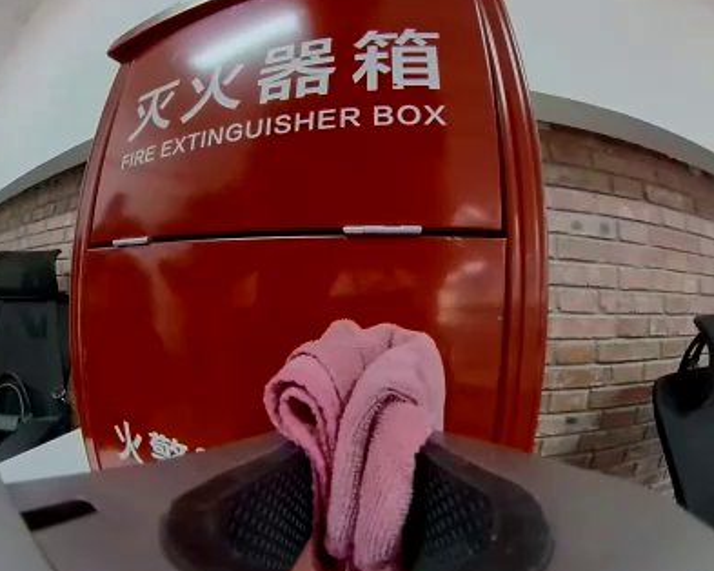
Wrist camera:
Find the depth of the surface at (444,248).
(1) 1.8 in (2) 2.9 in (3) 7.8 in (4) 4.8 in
4
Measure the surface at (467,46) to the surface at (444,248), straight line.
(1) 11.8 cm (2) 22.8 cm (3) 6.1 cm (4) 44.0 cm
1
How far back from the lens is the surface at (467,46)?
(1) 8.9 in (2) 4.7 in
2
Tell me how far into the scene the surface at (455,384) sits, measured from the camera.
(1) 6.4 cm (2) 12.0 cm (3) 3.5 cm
2
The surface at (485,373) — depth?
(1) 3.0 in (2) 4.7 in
2
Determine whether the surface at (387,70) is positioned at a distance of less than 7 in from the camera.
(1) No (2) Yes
2
